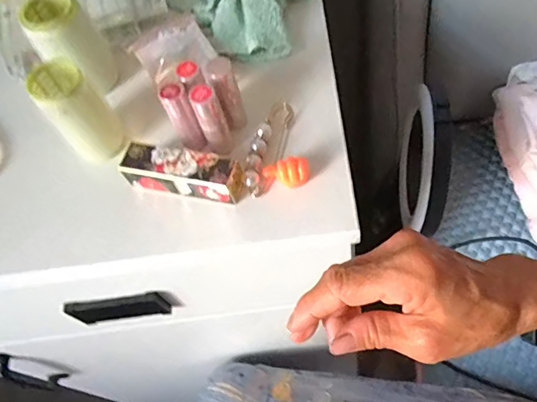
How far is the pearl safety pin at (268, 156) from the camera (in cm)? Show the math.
Edges: (283, 102), (251, 197)
True size ≈ 6.9 cm
Size in the image = √((283 - 251)² + (197 - 102)²) = 100 px
Focal length ≈ 480 px
Depth = focal length · true size / size in the image = 480 · 6.9 / 100 = 33.1 cm
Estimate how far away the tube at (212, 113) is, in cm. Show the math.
Edges: (198, 83), (224, 152)
True size ≈ 4.8 cm
Size in the image = √((224 - 198)² + (152 - 83)²) = 74 px
Depth = focal length · true size / size in the image = 480 · 4.8 / 74 = 31.1 cm
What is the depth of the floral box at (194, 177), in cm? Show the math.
Edges: (119, 161), (244, 184)
True size ≈ 8.4 cm
Size in the image = √((244 - 119)² + (184 - 161)²) = 127 px
Depth = focal length · true size / size in the image = 480 · 8.4 / 127 = 31.7 cm
